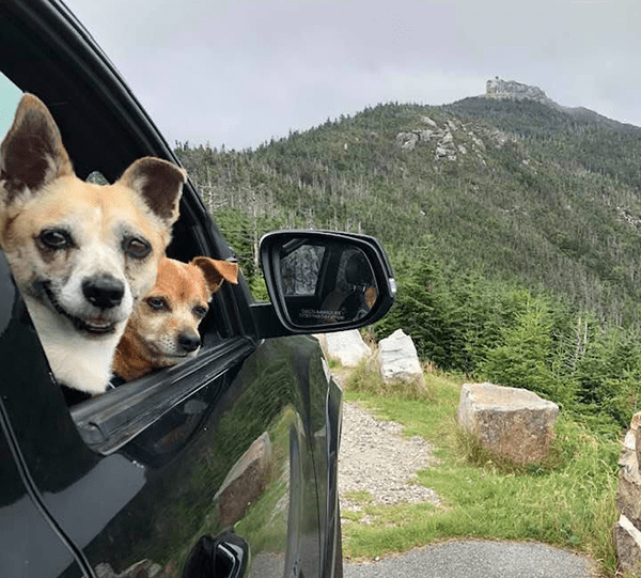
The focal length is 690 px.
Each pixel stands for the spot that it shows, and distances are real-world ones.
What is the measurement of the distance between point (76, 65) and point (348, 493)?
5.71 meters

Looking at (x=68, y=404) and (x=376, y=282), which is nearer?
(x=68, y=404)

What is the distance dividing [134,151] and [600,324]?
35.6 m

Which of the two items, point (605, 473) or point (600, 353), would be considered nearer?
point (605, 473)

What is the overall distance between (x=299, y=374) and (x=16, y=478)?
1.48 m

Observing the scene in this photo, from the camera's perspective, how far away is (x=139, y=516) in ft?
2.86

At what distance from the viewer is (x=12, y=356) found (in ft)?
2.43

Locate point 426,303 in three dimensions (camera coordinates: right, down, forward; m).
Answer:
(3.37, 0.47, 21.91)

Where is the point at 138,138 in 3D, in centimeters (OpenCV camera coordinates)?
(-39, -32, 149)

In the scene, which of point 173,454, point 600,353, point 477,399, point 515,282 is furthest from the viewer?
point 515,282

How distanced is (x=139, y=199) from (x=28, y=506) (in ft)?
2.27

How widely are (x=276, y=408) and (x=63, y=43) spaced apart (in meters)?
0.93

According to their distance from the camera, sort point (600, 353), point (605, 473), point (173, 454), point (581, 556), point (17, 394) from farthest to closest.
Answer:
1. point (600, 353)
2. point (605, 473)
3. point (581, 556)
4. point (173, 454)
5. point (17, 394)

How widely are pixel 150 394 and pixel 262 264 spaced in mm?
809

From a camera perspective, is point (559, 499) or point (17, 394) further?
point (559, 499)

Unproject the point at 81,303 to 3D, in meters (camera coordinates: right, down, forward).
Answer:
(-0.34, 0.02, 0.99)

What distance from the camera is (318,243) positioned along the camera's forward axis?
6.88 feet

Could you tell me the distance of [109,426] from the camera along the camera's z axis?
1.02m

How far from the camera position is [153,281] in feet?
4.29

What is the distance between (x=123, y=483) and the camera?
0.88 metres

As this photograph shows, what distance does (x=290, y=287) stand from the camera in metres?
2.10

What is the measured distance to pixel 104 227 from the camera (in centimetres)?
110

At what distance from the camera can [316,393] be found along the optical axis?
230 cm
